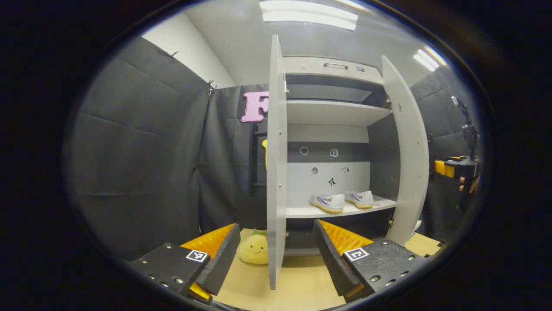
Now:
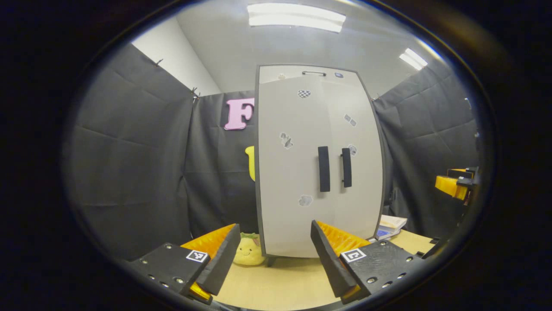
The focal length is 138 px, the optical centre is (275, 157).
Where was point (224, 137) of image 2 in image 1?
[240, 129]
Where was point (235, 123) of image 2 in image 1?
[252, 115]
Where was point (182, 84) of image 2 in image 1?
[198, 77]
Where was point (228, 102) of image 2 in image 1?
[246, 94]
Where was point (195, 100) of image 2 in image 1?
[211, 92]
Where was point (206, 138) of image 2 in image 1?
[222, 130]
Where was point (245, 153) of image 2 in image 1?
[262, 146]
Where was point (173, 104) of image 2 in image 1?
[188, 95]
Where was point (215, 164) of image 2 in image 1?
[230, 156]
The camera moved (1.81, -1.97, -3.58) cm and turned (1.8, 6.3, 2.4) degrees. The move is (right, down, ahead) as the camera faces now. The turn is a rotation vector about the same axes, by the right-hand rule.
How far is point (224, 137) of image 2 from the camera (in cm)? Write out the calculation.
Match in image 1: (240, 129)
Lens distortion: small
Without the rotation = (240, 129) rotated by (-1.8, -6.3, -2.4) degrees = (222, 134)
Shift in y = 134 - 137 = -3 px, too small to triangulate
Depth by eye ≈ 108.2 cm
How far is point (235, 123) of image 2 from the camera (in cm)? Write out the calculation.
Match in image 1: (252, 115)
Lens distortion: too large to triangulate
Depth by eye ≈ 111.6 cm
